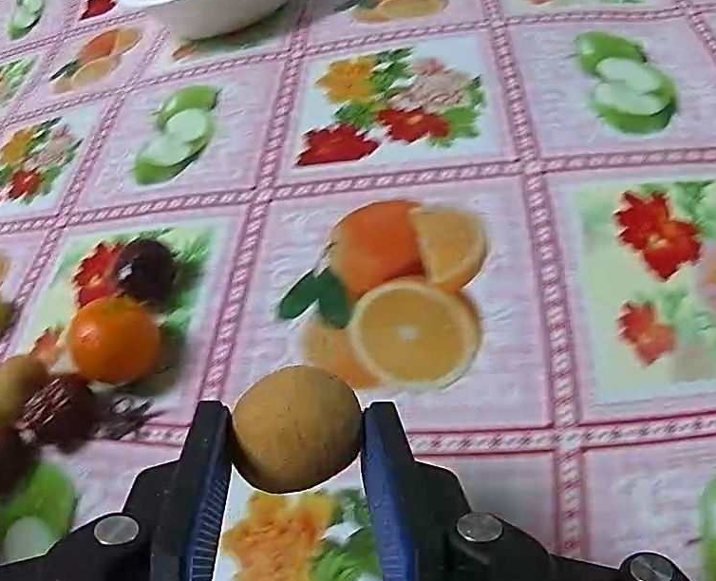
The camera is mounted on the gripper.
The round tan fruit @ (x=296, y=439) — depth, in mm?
around 110 millimetres
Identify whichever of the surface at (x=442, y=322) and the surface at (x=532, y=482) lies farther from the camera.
the surface at (x=442, y=322)
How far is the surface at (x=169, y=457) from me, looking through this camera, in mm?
around 195 millimetres
